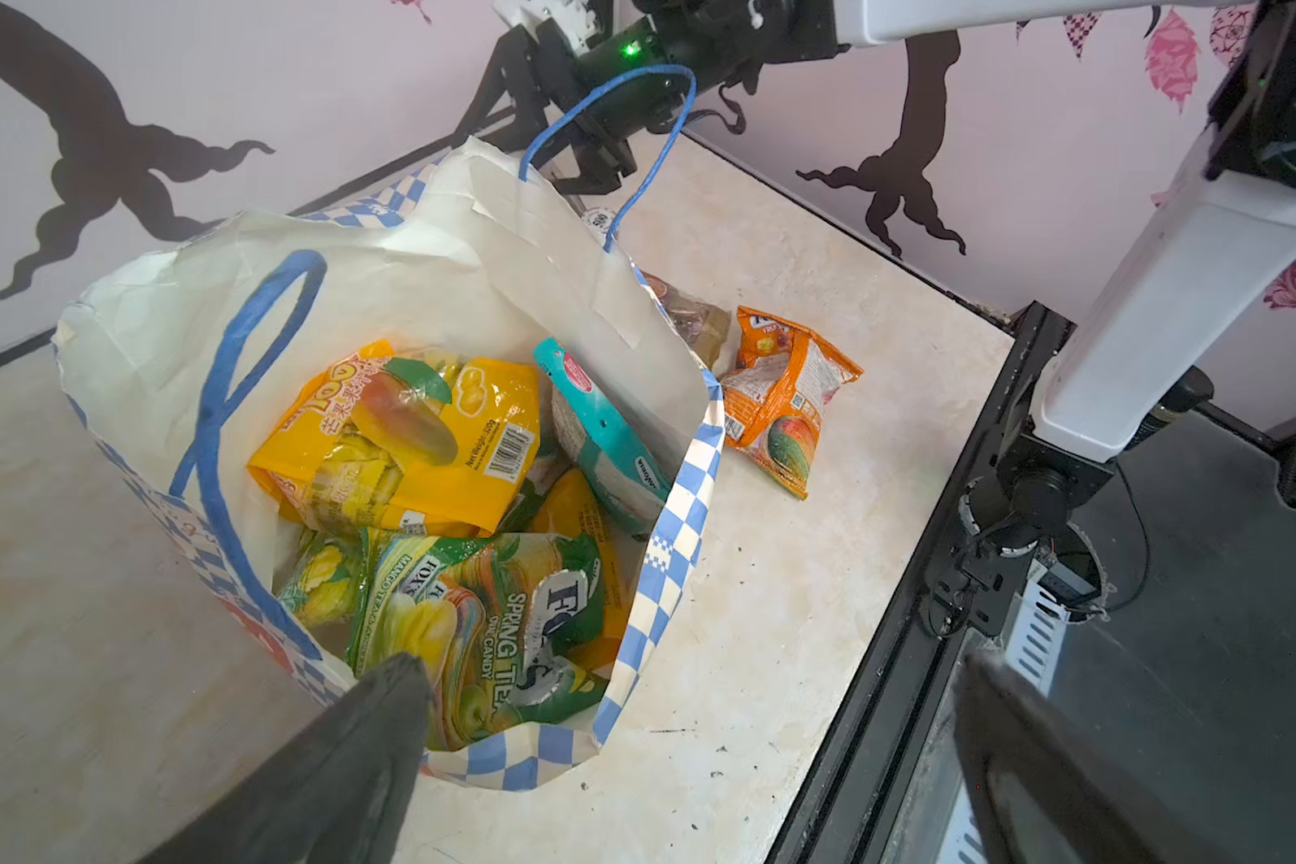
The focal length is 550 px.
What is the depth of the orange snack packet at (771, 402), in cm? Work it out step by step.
True span ≈ 12.4 cm
Opposite edges: (748, 456), (805, 328)
Apparent span = √((805 - 748)² + (456 - 328)²) = 140 px
Depth = focal length · true span / apparent span = 550 · 12.4 / 140 = 48.7 cm
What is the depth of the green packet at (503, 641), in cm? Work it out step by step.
True span ≈ 13.4 cm
Opposite edges: (352, 641), (587, 641)
Apparent span = 587 - 352 = 235 px
Depth = focal length · true span / apparent span = 550 · 13.4 / 235 = 31.4 cm
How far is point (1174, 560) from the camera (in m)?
0.509
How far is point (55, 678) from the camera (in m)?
0.356
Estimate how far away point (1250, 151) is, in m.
0.226
